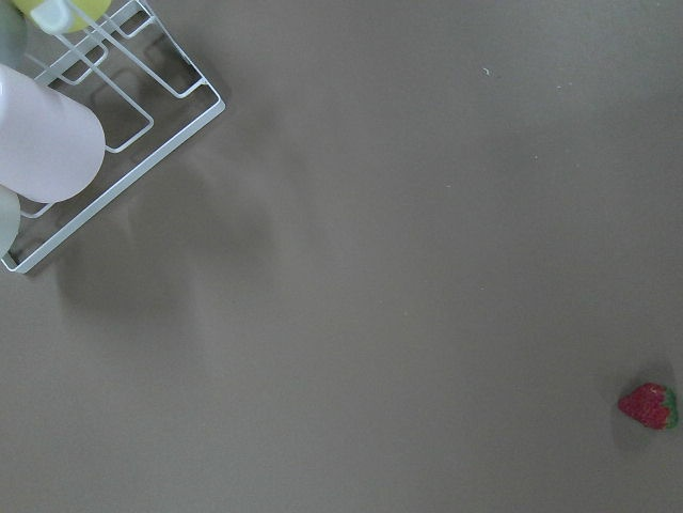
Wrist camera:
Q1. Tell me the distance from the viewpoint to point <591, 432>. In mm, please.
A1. That's 367 mm.

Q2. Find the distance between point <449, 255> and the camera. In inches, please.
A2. It's about 15.5 in away.

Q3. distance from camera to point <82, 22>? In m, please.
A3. Roughly 0.316 m.

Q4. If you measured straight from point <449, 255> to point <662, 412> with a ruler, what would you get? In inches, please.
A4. I get 7.2 in.

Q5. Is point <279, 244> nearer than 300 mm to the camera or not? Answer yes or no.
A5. no

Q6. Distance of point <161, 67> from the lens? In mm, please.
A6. 437 mm or so.

